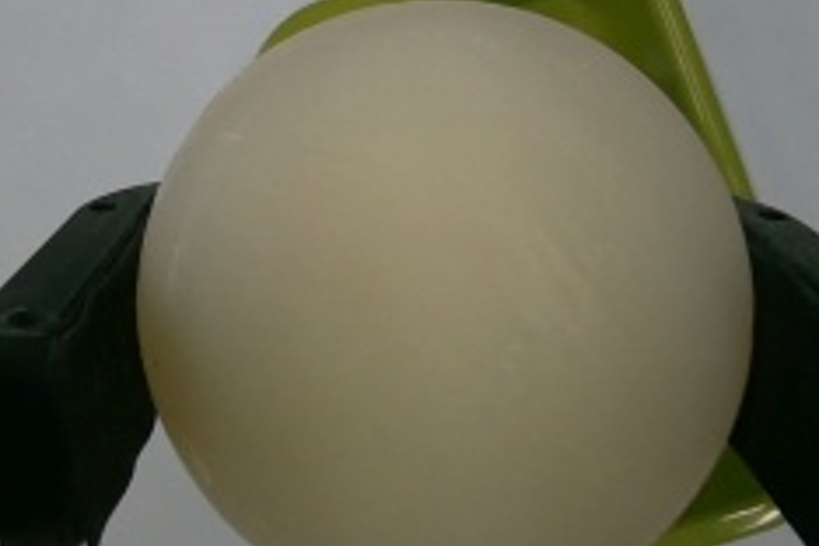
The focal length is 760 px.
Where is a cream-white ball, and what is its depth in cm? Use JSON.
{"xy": [446, 281], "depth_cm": 7.0}
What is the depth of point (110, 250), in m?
0.079
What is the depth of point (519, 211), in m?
0.070
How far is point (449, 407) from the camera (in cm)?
7.0
